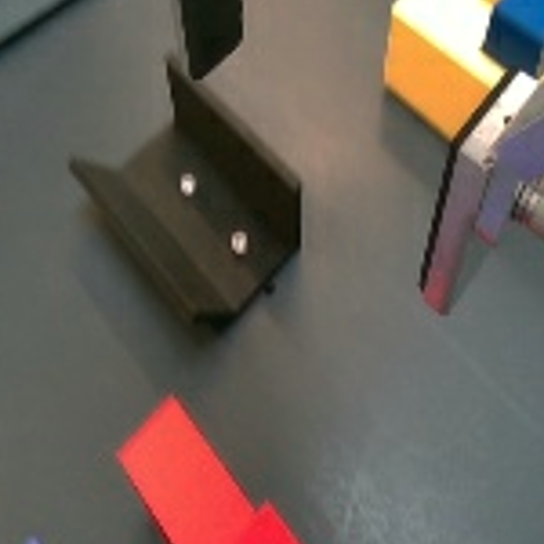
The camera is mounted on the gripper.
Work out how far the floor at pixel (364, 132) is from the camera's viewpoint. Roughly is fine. around 16 inches
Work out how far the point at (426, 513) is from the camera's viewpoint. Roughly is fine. around 12 inches
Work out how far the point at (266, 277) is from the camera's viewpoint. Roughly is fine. around 14 inches
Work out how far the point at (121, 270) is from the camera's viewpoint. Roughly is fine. around 14 inches
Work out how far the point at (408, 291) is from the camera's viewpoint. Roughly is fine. around 14 inches
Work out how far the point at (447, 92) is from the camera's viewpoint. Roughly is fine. around 15 inches
